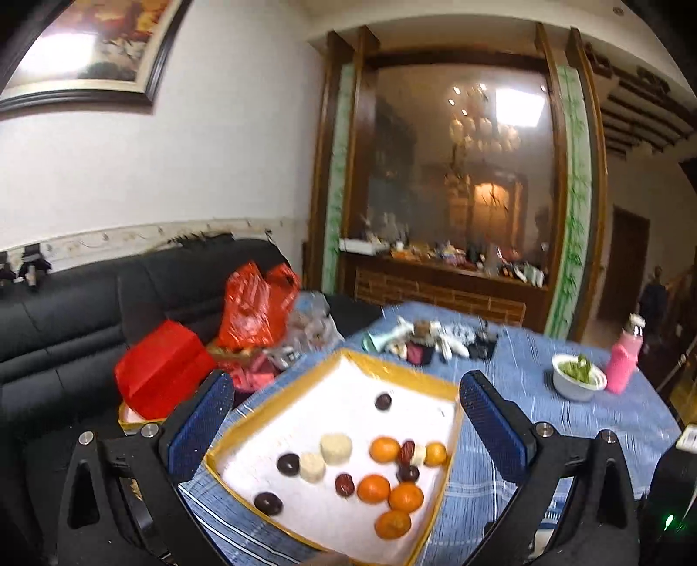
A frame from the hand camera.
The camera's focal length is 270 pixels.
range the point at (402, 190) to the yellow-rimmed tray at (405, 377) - 139.0cm
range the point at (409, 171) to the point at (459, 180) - 31.6cm
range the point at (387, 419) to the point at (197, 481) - 26.8cm
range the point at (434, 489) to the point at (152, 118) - 154.5cm
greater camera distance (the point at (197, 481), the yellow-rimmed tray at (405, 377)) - The yellow-rimmed tray at (405, 377)
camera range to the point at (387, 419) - 35.5cm
